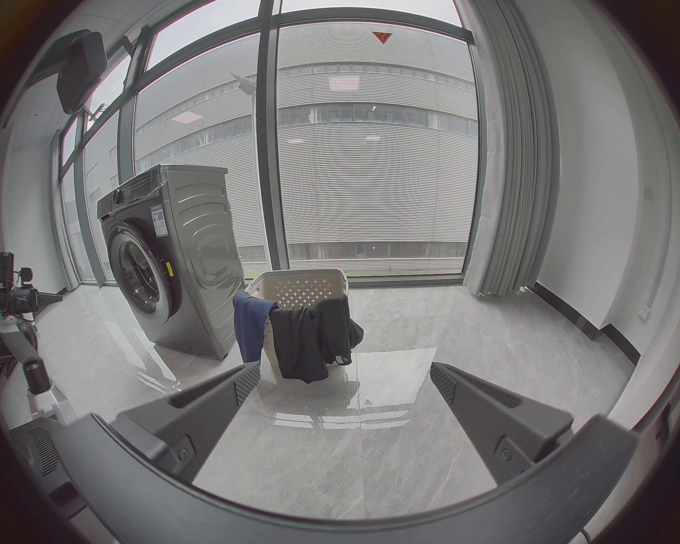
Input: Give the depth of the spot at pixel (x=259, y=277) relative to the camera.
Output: ~75.1 centimetres.
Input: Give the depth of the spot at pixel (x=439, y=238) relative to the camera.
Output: ~128.2 centimetres.
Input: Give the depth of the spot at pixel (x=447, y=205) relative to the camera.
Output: ~117.8 centimetres.
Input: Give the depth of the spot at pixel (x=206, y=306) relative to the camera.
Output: ~64.4 centimetres.
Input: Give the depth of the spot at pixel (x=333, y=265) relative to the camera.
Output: ~137.3 centimetres.
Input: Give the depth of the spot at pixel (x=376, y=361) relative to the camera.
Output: ~74.2 centimetres.
